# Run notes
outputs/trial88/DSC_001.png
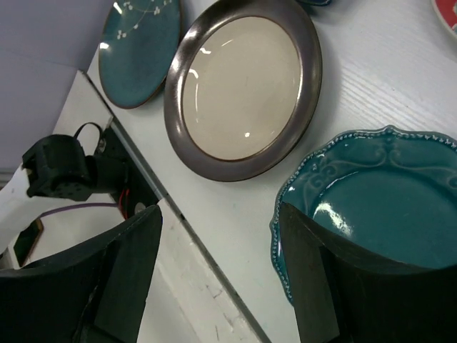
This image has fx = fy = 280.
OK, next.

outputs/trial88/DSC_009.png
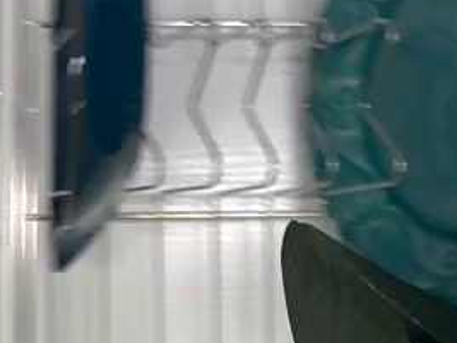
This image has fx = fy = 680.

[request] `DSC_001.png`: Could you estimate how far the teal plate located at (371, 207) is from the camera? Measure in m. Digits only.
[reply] 0.253
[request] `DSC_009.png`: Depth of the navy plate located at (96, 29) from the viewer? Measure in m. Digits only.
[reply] 0.228
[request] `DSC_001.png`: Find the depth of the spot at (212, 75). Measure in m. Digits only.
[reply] 0.382
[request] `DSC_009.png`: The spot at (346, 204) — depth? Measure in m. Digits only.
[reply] 0.368
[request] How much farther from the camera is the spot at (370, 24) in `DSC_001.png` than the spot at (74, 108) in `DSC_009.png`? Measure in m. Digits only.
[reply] 0.037
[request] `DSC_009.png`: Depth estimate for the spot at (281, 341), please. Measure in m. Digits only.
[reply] 0.400
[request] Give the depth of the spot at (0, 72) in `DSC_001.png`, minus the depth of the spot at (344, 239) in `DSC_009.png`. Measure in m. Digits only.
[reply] 0.158
